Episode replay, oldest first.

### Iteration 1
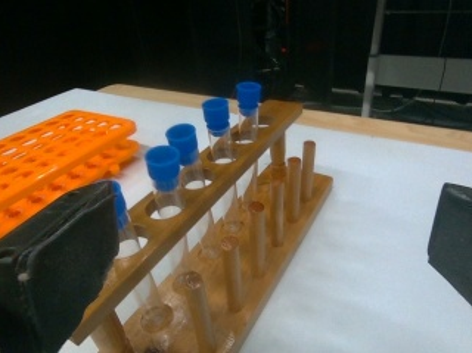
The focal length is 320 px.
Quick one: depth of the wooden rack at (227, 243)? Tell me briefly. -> 167 millimeters or so.
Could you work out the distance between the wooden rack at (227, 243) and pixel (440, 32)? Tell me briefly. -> Approximately 1929 millimeters.
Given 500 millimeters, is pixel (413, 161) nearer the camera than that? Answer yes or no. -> yes

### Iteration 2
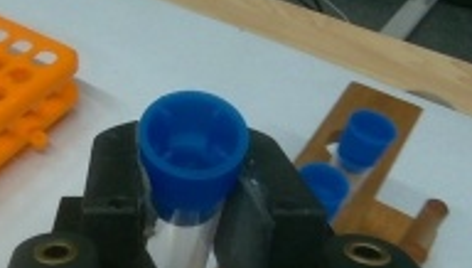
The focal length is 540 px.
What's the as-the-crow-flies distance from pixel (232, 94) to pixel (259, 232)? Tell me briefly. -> 324 millimeters
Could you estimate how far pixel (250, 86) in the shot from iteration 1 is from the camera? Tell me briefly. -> Pixel (250, 86) in the shot from iteration 1 sits about 218 millimeters away.
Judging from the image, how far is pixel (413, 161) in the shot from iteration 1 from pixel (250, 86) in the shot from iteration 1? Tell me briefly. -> approx 229 millimeters
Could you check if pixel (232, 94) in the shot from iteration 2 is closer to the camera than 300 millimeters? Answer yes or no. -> no
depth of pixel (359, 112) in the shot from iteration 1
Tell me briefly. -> Somewhere near 1861 millimeters.
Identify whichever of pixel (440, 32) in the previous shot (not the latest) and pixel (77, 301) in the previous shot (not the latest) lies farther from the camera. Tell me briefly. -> It would be pixel (440, 32) in the previous shot (not the latest).
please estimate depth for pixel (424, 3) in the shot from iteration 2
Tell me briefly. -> I'd say 1721 millimeters.
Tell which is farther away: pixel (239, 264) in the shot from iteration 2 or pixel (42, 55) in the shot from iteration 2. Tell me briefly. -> Pixel (42, 55) in the shot from iteration 2 is further away.
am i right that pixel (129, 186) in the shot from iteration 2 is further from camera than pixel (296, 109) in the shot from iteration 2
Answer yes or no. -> no
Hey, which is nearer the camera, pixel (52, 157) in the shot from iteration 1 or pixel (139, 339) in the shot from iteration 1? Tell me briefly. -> Pixel (139, 339) in the shot from iteration 1, by the look of it.
